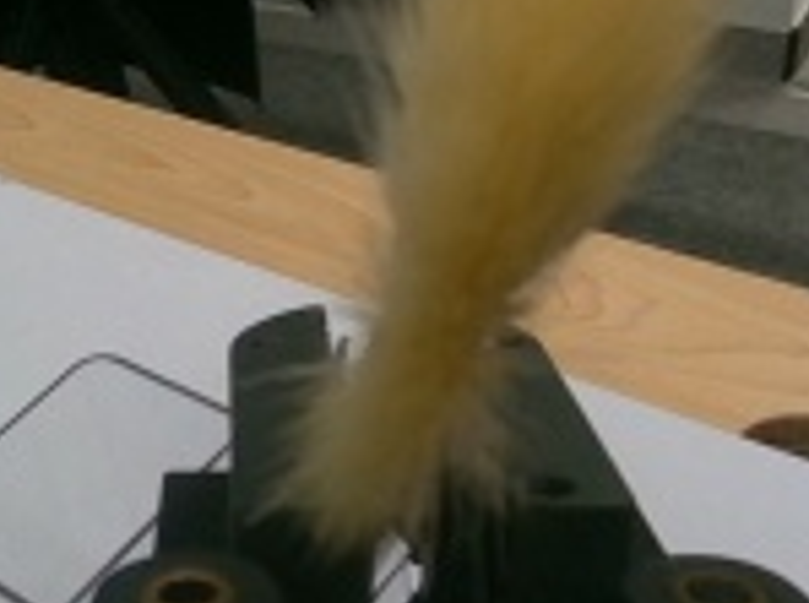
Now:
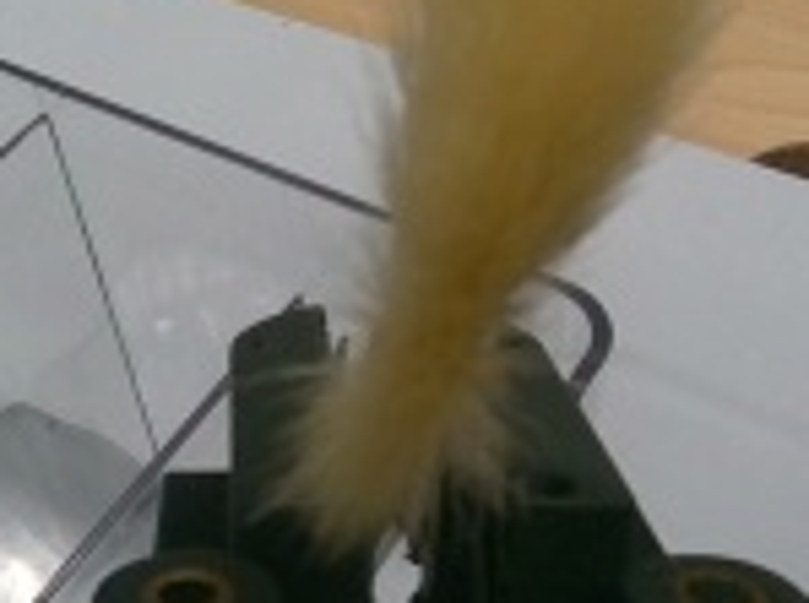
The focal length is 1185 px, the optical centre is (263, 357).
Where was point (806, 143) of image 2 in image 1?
[789, 415]
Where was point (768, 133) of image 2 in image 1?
[757, 406]
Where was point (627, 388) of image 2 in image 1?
out of view
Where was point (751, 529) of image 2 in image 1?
out of view
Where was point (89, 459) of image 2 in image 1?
out of view
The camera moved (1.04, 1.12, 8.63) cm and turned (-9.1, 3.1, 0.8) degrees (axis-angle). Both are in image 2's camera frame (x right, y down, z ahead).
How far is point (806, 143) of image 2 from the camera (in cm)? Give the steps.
Same point in image 1: (789, 415)
Lens distortion: small
With the camera's turn undone = (789, 415) rotated by (9.1, -3.1, -0.8) degrees = (716, 220)
Parallax in x = 716 − 806 = -90 px
Pixels from centre = 716 − 263 = 453 px
Depth = (focal length × move right − pixels from centre × move ahead) ÷ parallax = (1185 × 1.04 − 453 × 8.63) ÷ (-90) = (1232.4 − 3909.39) ÷ (-90) = -2676.99 ÷ (-90) = 29.7 cm
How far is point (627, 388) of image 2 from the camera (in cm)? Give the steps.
Same point in image 1: out of view, so can't triangulate
Depth ≈ 23.8 cm
